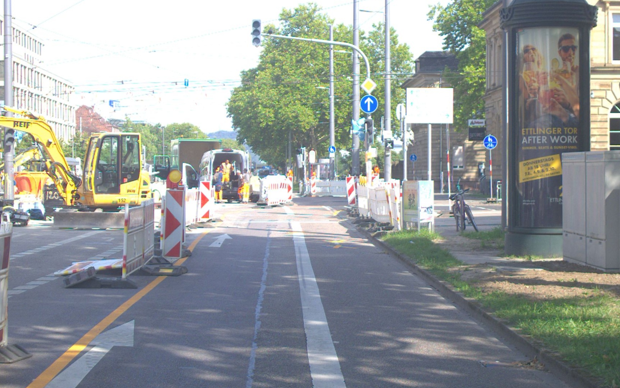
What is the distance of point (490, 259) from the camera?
68.9 ft

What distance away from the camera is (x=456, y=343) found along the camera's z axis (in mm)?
11844

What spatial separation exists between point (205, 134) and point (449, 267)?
55.8 metres

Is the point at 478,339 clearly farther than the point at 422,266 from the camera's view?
No

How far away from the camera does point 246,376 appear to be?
31.5 feet

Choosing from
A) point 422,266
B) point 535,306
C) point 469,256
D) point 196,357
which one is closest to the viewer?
point 196,357

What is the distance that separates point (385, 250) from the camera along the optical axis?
25064 millimetres

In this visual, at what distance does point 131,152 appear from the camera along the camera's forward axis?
3288 centimetres

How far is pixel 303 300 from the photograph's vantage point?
1551 centimetres

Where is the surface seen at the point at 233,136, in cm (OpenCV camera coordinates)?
(-455, -336, 7372)

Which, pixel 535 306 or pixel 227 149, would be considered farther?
pixel 227 149

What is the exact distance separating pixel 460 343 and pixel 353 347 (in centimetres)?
108

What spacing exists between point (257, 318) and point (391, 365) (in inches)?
132

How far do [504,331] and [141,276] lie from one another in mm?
7058

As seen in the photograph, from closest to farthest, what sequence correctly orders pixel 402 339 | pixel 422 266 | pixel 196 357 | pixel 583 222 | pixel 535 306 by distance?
pixel 196 357, pixel 402 339, pixel 535 306, pixel 583 222, pixel 422 266

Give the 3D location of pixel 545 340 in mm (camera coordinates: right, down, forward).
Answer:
(2139, 1324, 11333)

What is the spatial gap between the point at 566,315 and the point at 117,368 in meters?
5.01

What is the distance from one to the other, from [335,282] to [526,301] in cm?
425

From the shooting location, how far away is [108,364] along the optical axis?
1004 cm

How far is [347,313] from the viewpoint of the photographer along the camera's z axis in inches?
561

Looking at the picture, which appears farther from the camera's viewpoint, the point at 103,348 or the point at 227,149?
the point at 227,149

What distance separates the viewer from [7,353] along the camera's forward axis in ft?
32.3

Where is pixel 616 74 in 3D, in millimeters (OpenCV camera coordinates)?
(13491, -5251, 54995)
